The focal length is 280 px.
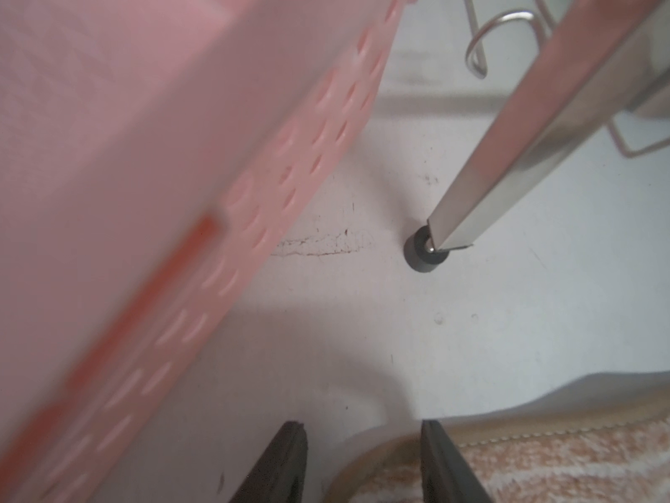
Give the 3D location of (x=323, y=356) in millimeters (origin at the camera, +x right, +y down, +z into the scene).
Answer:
(-5, 37, 106)

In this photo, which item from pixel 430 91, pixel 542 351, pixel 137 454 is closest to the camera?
pixel 137 454

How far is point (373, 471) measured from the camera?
0.099m

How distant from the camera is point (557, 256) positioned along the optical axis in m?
0.131

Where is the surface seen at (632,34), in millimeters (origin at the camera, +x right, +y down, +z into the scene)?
(47, -32, 46)

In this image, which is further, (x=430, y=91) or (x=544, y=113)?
(x=430, y=91)

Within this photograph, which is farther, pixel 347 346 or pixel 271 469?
pixel 347 346

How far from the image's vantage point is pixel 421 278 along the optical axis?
0.119 m

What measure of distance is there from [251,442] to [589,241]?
168 millimetres

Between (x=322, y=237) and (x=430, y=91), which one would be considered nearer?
(x=322, y=237)

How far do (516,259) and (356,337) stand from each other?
79 mm

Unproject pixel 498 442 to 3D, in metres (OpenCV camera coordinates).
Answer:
(0.062, 0.068, 0.107)

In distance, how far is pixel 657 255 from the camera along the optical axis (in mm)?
139

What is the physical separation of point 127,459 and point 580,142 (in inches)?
6.05

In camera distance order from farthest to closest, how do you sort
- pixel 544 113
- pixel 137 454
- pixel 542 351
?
1. pixel 542 351
2. pixel 137 454
3. pixel 544 113

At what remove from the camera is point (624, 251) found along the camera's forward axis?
0.137m

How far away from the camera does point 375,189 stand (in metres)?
0.125

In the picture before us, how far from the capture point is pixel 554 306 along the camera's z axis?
124 mm

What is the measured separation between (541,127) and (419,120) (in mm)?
82

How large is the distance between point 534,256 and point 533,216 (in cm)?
1.8

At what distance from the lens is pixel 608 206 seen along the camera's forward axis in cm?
14.2

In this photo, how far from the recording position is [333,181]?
123 millimetres

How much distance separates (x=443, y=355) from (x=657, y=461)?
0.094 metres
